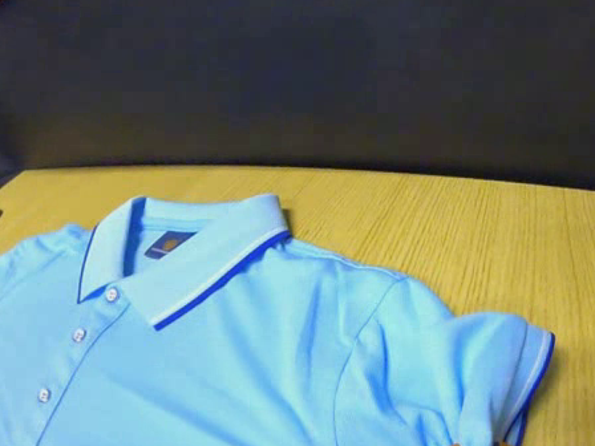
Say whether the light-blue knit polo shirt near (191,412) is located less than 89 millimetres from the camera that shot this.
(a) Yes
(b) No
b
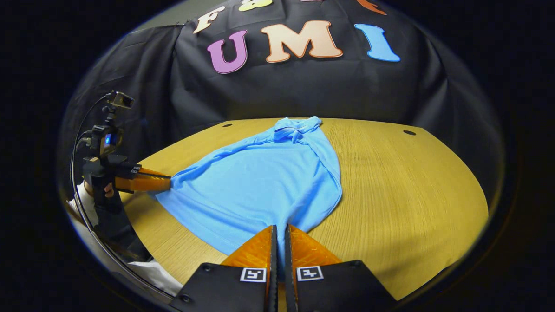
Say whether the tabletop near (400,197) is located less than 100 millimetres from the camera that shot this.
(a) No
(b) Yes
a
